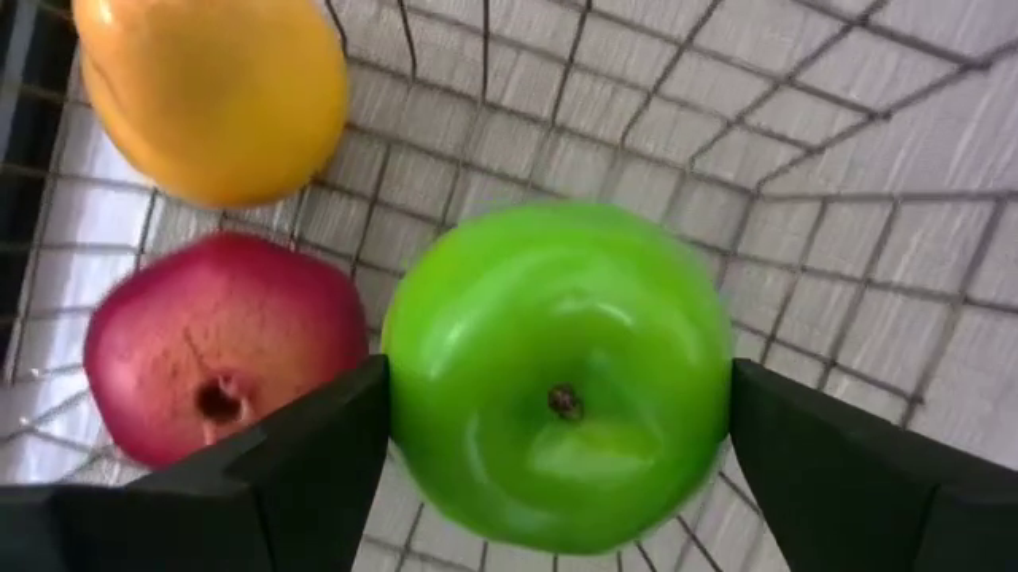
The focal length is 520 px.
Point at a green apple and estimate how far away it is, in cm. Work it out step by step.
Location: (557, 374)
Edges: (392, 378), (729, 378)
Size in pixels = 729 - 392 = 337 px
Real size: about 6.5 cm
Depth = focal length * real size / size in pixels = 520 * 6.5 / 337 = 10.0 cm
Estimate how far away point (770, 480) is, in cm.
9.0
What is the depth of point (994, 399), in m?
0.21
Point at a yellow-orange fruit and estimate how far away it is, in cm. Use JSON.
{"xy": [215, 97], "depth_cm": 13.3}
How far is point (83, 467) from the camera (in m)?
0.22
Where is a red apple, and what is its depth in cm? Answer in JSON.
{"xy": [215, 342], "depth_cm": 13.2}
